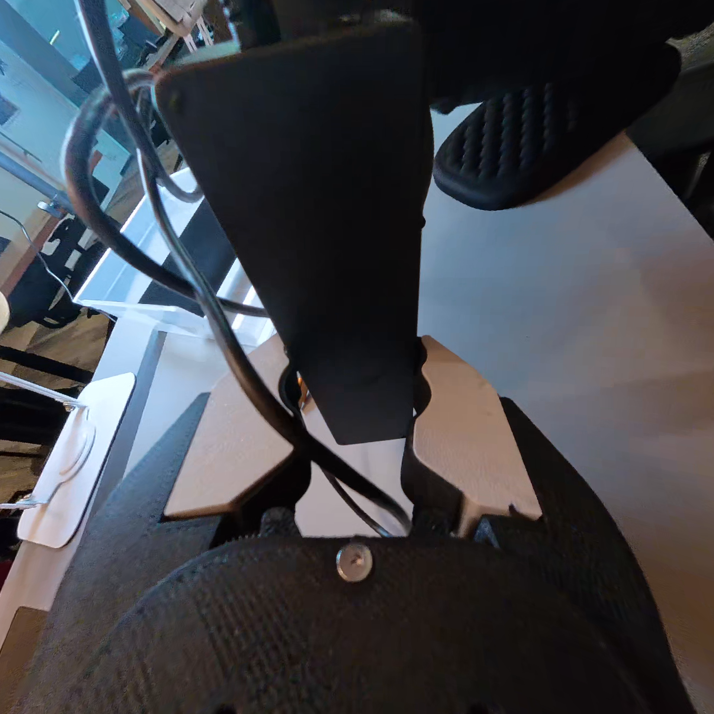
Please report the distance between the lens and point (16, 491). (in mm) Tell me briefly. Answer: Looking through the camera, point (16, 491) is about 1842mm away.
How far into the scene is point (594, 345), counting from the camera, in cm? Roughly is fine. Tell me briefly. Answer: The range from the camera to point (594, 345) is 18cm.
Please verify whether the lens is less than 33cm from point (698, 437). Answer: Yep.
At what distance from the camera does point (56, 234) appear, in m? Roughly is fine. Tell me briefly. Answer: Seen from the camera, point (56, 234) lies at a depth of 1.58m.
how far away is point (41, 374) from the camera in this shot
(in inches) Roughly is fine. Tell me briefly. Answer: Point (41, 374) appears at a camera distance of 104in.
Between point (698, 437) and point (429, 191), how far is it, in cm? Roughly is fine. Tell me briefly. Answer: The Euclidean distance from point (429, 191) to point (698, 437) measures 28cm.
